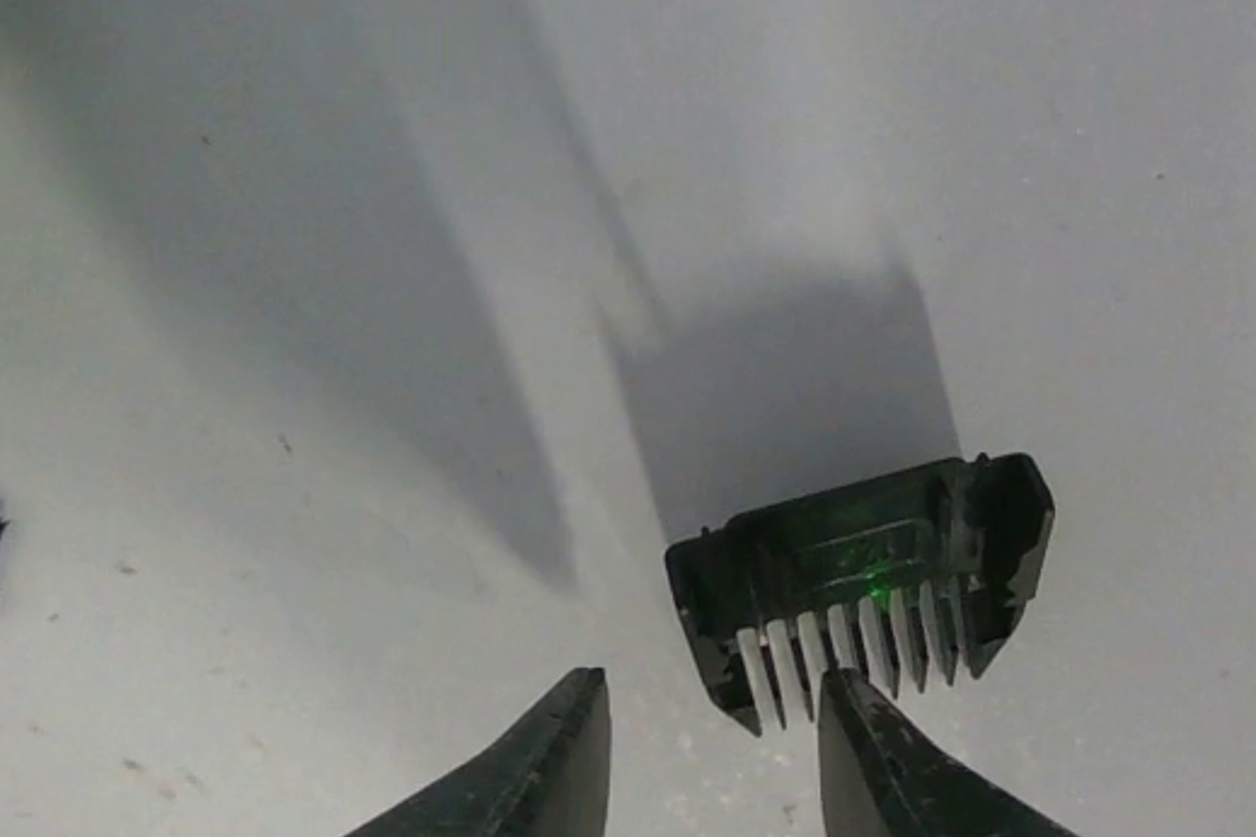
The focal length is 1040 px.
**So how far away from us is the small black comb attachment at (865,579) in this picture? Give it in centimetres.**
13.7 centimetres.

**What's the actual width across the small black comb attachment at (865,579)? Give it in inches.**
1.9 inches.

